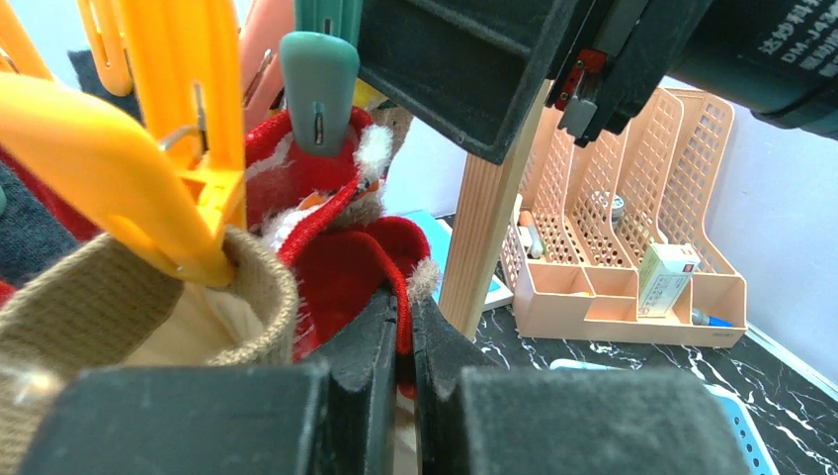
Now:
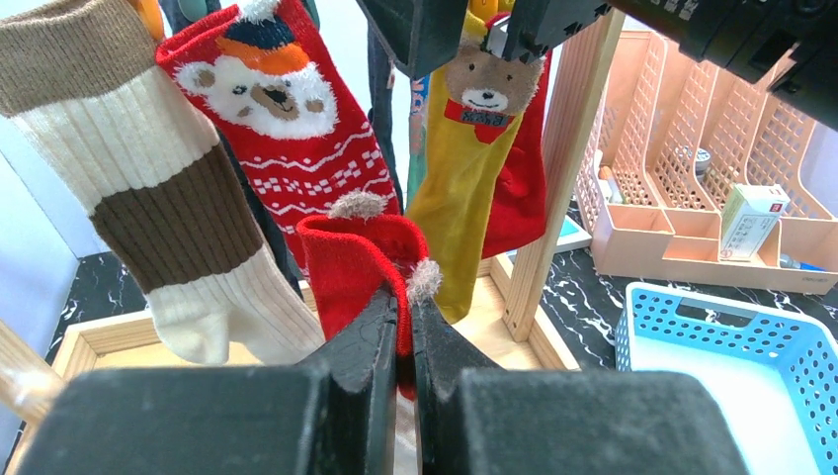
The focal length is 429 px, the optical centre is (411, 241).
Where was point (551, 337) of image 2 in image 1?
hidden
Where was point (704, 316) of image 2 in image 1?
hidden
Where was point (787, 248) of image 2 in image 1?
[697, 303]
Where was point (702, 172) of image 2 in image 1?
[617, 219]
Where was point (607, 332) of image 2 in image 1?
hidden
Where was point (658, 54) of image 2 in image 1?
hidden
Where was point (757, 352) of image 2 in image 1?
hidden
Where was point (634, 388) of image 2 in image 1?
on the gripper
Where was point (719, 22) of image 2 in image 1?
moved
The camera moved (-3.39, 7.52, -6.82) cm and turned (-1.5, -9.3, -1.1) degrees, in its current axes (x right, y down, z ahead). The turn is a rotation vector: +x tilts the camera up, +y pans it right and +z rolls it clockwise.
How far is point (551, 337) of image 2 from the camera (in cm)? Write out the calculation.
Match in image 1: hidden, so can't triangulate
Depth ~ 49.8 cm
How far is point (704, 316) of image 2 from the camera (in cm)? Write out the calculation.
Match in image 1: hidden, so can't triangulate
Depth ~ 54.9 cm
